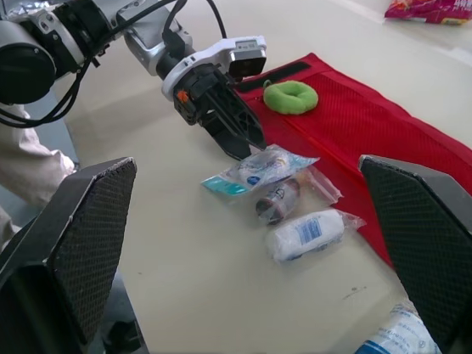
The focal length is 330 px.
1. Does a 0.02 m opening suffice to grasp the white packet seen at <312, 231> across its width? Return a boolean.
false
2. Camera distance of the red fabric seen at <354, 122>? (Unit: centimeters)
39
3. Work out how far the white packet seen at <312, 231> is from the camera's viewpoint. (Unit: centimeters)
28
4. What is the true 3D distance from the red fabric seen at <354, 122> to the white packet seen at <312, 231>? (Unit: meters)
0.17
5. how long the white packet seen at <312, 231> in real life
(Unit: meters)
0.09
